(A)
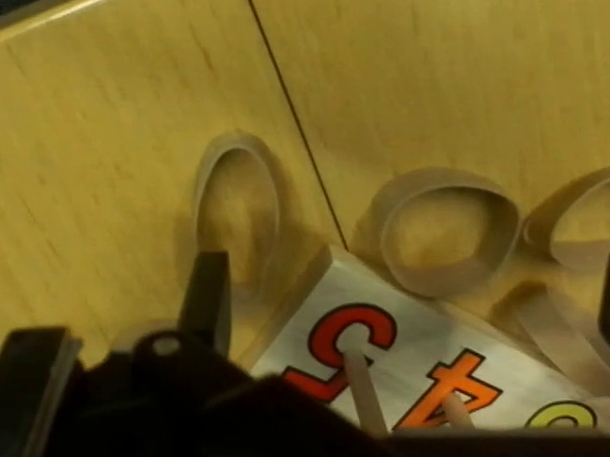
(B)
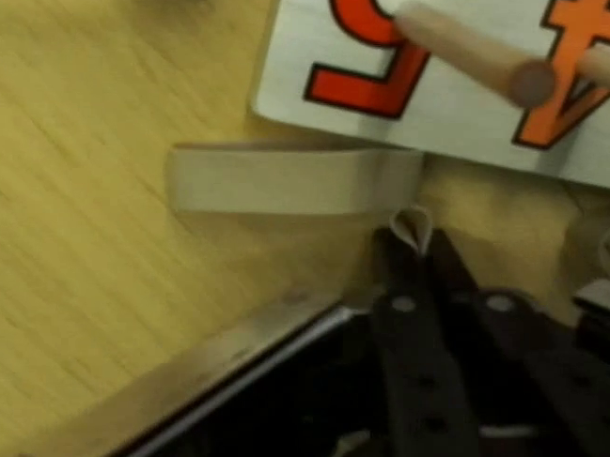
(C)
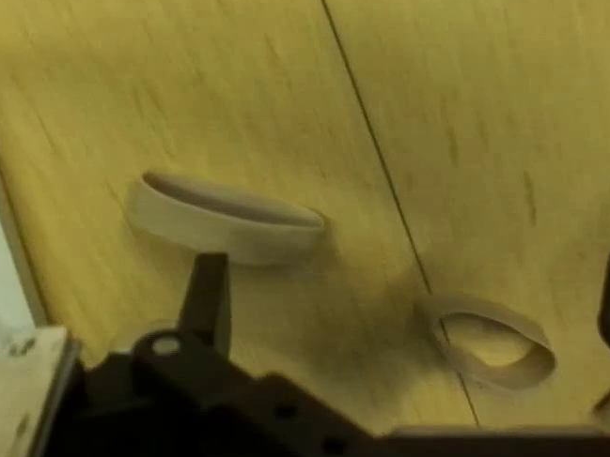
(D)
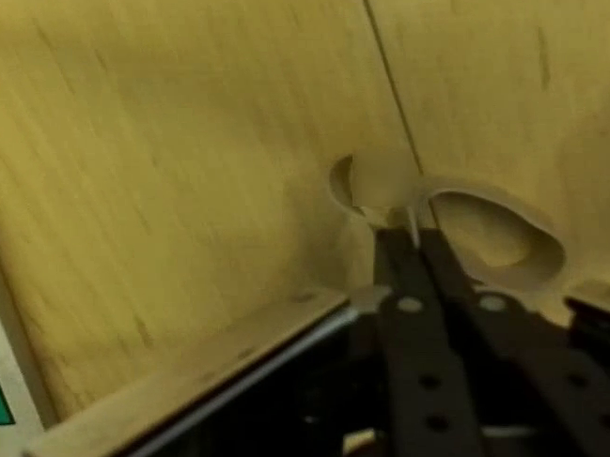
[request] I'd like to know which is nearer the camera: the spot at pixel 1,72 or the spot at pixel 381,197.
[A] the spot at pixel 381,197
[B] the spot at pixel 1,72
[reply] [B] the spot at pixel 1,72
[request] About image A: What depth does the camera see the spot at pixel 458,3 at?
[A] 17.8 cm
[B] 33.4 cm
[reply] [A] 17.8 cm
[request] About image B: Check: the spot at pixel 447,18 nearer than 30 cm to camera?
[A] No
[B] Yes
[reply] [B] Yes
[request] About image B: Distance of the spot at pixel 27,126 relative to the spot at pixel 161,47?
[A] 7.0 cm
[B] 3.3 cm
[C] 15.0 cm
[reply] [B] 3.3 cm
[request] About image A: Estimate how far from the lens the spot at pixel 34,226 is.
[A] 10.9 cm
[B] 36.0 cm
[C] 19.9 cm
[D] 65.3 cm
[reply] [C] 19.9 cm
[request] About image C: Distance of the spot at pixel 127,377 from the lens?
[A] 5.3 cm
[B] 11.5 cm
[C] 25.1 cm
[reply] [B] 11.5 cm
